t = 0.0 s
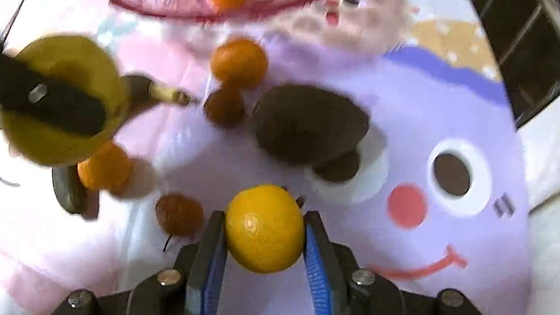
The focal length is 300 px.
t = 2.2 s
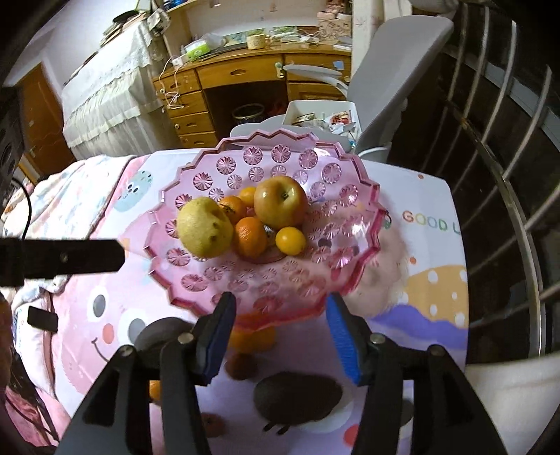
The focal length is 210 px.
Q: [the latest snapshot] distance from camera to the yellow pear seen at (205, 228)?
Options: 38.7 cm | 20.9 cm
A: 20.9 cm
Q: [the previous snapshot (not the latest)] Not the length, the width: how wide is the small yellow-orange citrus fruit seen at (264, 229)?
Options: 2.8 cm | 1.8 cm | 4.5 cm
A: 2.8 cm
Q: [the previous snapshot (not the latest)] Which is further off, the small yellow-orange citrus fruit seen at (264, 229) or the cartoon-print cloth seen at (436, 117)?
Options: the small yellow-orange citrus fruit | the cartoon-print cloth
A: the cartoon-print cloth
